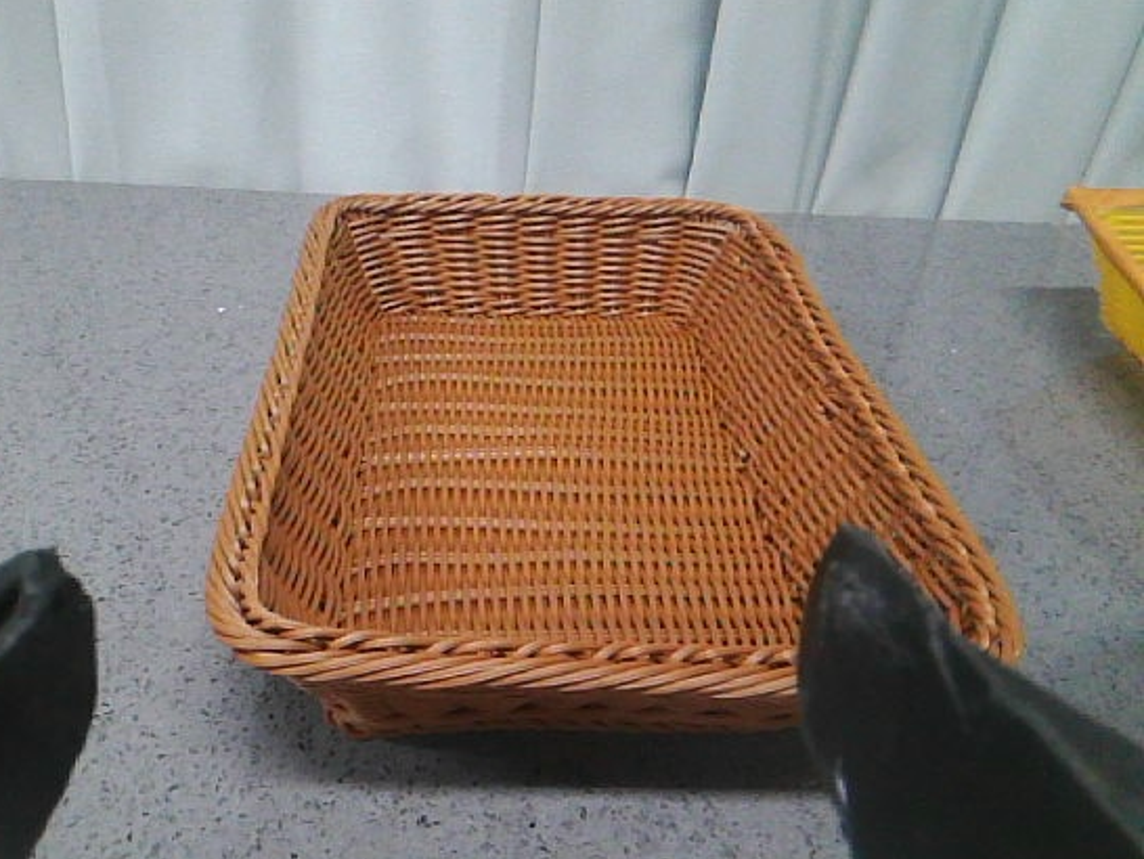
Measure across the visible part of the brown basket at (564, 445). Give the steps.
Real span ~ 24.1 cm
Opposite edges: (237, 467), (920, 456)
Apparent span = sqrt((920 - 237)**2 + (467 - 456)**2) = 683 px
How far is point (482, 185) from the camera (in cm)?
73.2
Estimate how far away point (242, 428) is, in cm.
47.7
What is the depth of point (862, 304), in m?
0.624
